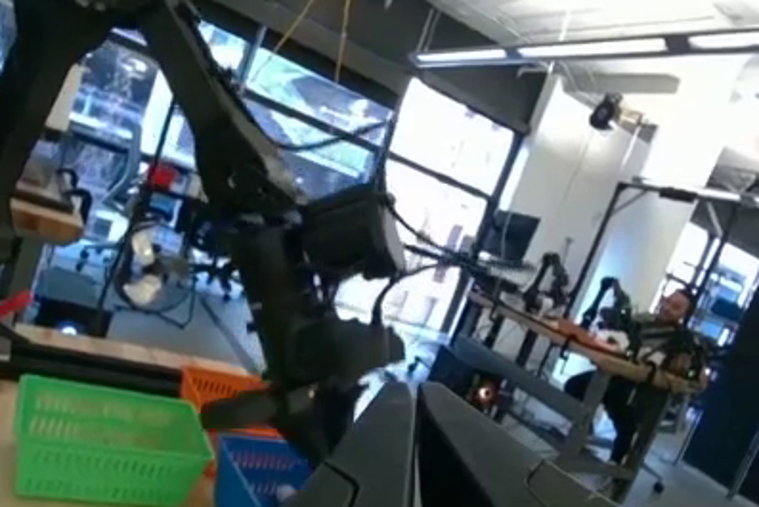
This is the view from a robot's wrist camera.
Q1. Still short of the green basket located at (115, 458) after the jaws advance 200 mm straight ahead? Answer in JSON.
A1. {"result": true}

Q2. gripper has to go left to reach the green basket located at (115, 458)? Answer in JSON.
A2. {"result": true}

